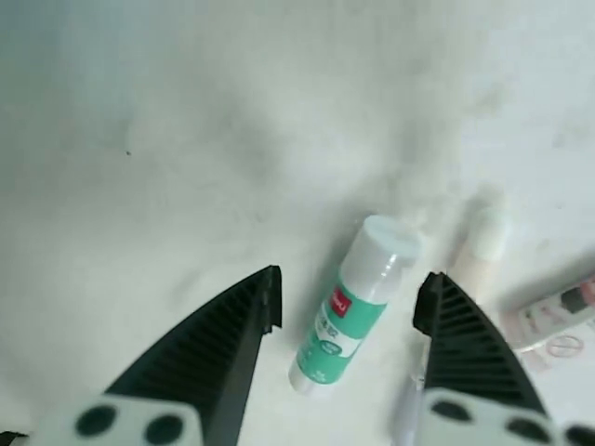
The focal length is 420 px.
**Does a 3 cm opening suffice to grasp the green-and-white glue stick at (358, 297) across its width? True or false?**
true

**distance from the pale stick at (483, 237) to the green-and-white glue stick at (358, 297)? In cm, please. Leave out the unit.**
5.0

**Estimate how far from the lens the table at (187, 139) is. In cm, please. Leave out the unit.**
14.3

